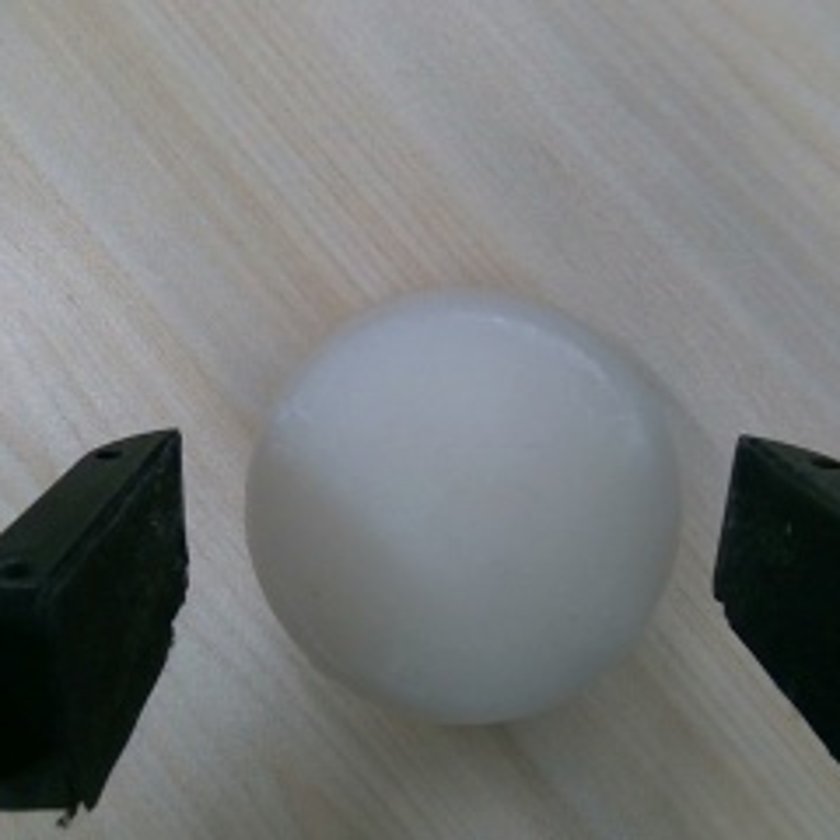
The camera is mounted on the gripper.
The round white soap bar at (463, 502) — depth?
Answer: 107 mm
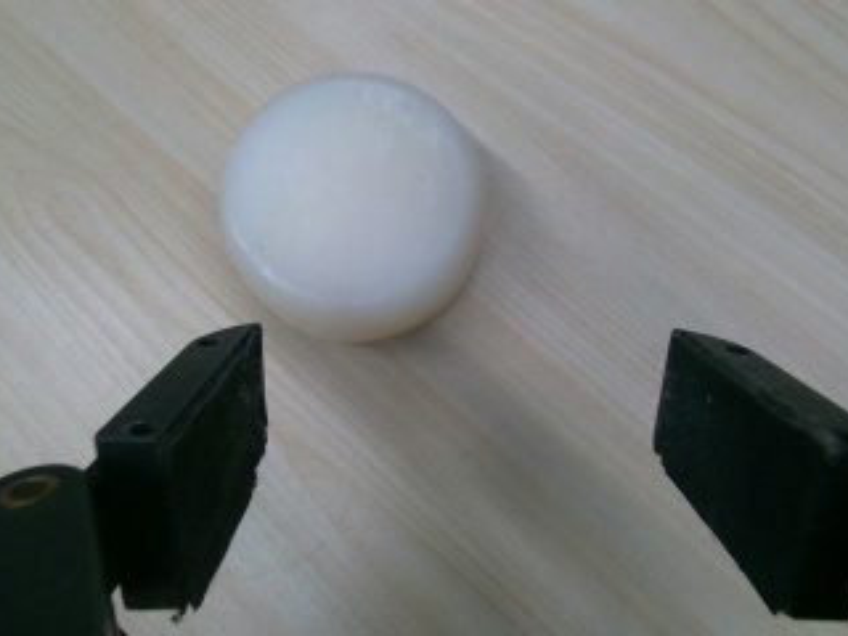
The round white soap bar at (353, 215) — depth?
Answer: 133 mm
